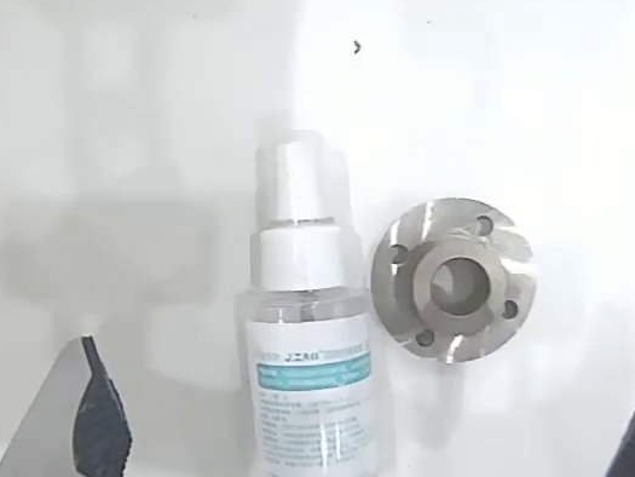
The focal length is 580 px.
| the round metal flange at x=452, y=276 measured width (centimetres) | 6 |
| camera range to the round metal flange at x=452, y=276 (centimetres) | 19 |
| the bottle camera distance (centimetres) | 17 |
